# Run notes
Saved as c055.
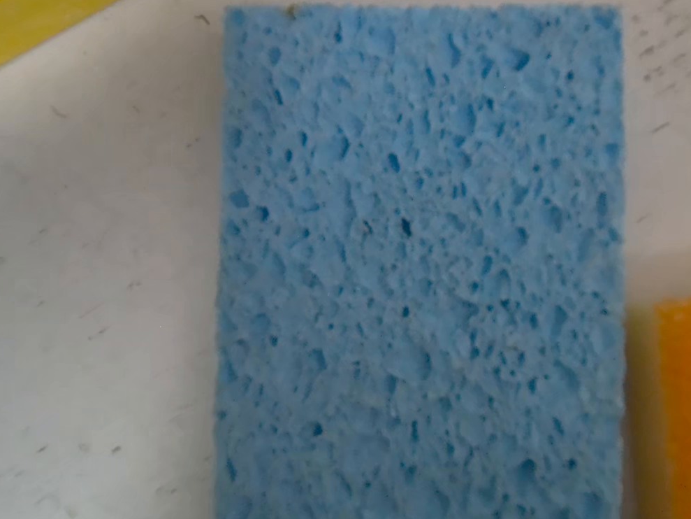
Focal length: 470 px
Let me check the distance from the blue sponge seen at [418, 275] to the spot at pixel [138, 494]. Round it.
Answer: 0.07 m.
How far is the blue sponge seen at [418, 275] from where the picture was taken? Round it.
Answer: 0.08 m.
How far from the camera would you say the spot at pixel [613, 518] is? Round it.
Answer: 0.07 m.
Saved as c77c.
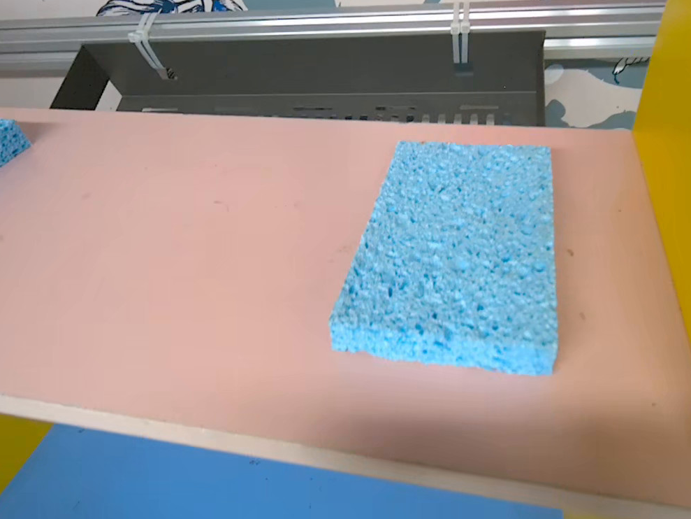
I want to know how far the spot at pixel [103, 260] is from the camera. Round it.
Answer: 0.23 m.
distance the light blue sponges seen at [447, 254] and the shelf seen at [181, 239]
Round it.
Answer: 0.13 m.
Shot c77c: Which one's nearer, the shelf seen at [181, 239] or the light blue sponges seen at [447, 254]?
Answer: The light blue sponges.
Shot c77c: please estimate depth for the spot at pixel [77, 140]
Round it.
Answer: 0.33 m.
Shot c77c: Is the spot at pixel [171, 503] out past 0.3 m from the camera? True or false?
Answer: True.
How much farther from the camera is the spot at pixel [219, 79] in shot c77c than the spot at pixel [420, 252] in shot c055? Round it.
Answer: 0.39 m.
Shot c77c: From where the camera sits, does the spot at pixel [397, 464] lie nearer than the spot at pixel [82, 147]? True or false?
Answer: True.
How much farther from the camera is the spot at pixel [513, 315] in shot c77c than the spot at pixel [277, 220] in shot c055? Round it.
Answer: 0.06 m.
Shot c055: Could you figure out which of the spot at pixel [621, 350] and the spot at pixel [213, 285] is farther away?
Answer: The spot at pixel [213, 285].
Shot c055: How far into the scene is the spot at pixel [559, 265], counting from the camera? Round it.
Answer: 0.08 m.
